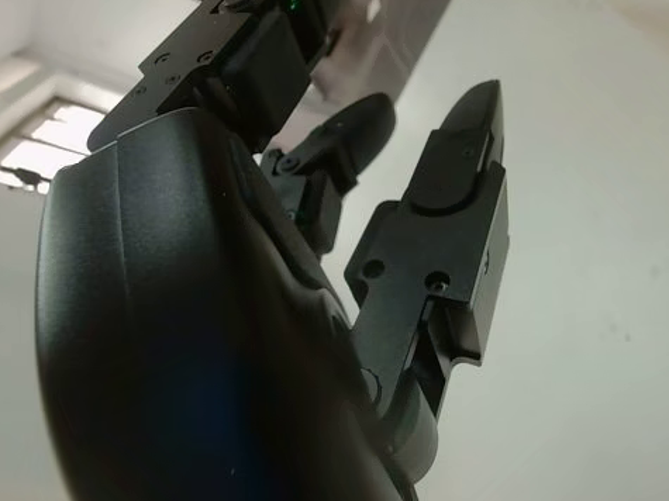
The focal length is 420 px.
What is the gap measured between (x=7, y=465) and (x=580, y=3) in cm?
217.4

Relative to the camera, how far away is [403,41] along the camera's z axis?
223.8cm

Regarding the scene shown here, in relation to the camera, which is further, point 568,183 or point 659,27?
point 568,183

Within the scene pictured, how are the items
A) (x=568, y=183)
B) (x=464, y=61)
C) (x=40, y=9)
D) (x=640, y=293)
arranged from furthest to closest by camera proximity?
1. (x=40, y=9)
2. (x=464, y=61)
3. (x=568, y=183)
4. (x=640, y=293)

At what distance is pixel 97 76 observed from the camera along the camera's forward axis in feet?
12.173

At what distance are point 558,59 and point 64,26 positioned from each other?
421.9cm

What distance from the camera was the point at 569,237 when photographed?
27.3 cm

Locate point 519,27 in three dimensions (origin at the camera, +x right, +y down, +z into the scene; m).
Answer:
(0.171, -0.207, 0.364)

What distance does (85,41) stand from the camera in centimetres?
347.9

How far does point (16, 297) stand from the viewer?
2151mm

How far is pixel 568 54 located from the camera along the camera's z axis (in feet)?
1.009

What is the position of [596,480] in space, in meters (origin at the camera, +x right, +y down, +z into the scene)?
(0.143, 0.126, 0.228)

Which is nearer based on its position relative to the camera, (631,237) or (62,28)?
(631,237)

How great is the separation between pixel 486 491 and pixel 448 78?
381 mm

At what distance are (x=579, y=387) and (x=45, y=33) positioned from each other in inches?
175.74

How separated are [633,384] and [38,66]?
4604 millimetres

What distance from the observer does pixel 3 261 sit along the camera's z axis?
2.227 metres

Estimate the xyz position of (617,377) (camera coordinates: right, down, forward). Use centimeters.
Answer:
(15.9, 7.1, 23.0)

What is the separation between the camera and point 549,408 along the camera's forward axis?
10.18 inches

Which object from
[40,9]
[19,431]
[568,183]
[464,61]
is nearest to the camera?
[568,183]

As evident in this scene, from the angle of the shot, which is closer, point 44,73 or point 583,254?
point 583,254

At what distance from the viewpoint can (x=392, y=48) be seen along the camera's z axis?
232.2 cm

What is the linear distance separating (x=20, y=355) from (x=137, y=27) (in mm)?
2680
